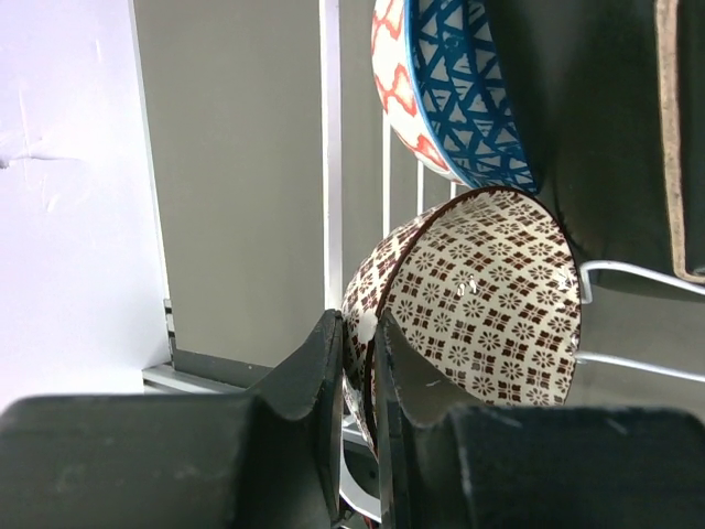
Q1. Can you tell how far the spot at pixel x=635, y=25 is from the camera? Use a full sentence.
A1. The spot at pixel x=635, y=25 is at a depth of 194 mm.

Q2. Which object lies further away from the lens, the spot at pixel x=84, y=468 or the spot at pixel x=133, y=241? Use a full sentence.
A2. Given the spot at pixel x=84, y=468 and the spot at pixel x=133, y=241, the farther one from the lens is the spot at pixel x=133, y=241.

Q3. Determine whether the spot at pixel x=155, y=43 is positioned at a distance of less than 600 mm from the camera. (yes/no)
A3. Yes

